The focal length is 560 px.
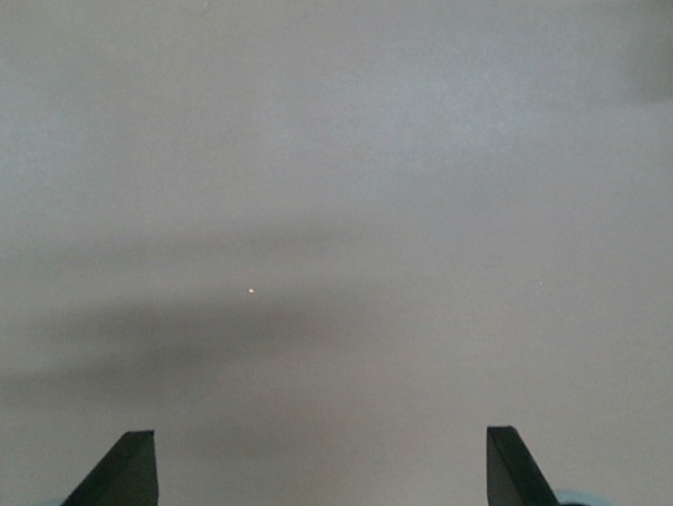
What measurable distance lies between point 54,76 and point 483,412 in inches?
22.97

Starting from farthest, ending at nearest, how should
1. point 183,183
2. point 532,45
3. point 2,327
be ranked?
point 2,327, point 183,183, point 532,45

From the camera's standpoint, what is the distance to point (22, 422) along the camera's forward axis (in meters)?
0.659

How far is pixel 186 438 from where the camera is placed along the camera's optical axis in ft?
2.134

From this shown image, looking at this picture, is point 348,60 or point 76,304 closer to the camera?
point 348,60

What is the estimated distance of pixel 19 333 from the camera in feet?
2.100

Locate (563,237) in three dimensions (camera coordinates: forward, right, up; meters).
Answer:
(0.585, 0.240, 0.016)

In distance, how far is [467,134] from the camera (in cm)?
57.3

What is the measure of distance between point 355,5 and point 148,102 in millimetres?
235

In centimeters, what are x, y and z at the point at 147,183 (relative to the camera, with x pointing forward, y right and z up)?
(60.2, -20.0, 7.4)

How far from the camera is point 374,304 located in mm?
611

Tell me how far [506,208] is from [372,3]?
0.823 feet

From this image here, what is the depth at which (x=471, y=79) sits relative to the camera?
563mm

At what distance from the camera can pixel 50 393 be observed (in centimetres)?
65.1

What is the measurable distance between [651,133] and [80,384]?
2.217 feet

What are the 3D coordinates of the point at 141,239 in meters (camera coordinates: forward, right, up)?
(0.613, -0.209, 0.015)

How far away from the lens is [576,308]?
0.597 metres

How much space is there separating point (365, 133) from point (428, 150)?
2.65 inches

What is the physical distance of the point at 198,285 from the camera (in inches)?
24.35

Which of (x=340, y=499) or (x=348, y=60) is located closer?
(x=348, y=60)

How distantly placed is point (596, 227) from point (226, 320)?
16.14 inches

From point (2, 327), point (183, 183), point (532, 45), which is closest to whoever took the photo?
point (532, 45)

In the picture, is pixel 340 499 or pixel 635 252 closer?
pixel 635 252
